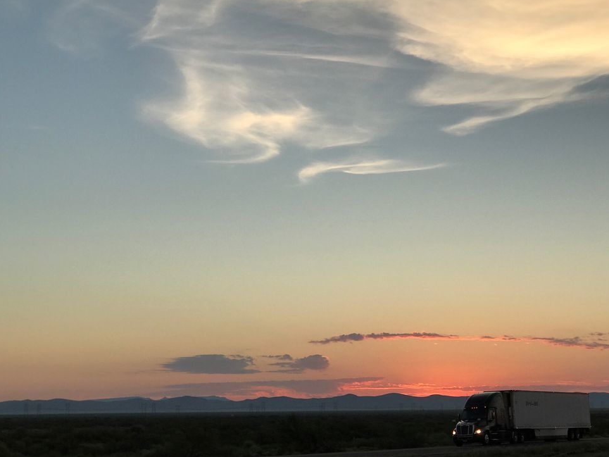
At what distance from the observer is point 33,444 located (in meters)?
59.3

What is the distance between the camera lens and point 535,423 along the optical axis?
61.7 m

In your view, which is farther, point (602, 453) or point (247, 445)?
point (247, 445)

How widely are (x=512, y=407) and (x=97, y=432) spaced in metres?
34.9

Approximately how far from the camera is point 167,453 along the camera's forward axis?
49016mm

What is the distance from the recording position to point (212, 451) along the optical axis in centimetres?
5174

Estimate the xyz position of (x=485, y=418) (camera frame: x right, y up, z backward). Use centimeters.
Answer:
(1286, -1352, -5860)

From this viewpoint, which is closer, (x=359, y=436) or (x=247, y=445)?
(x=247, y=445)

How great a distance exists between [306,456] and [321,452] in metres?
7.73

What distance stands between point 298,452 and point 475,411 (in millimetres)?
13126

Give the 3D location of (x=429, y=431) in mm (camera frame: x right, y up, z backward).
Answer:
(11372, -18547, -75087)

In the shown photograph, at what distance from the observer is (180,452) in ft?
162

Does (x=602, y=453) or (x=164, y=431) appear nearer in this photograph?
(x=602, y=453)

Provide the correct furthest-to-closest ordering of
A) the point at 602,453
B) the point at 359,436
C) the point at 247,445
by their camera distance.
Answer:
the point at 359,436, the point at 247,445, the point at 602,453

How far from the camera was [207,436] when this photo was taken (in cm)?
5443

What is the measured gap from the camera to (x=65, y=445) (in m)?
58.0

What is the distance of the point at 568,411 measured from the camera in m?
66.3

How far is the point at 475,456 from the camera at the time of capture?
46.2 metres

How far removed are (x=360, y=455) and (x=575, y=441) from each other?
23.4 metres

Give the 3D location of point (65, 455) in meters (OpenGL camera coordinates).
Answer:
(-15.19, -14.47, -53.50)

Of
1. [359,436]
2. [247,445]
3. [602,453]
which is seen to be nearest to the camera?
[602,453]

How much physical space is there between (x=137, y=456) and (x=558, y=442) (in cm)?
3195

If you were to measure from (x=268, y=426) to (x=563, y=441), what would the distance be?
80.7 feet
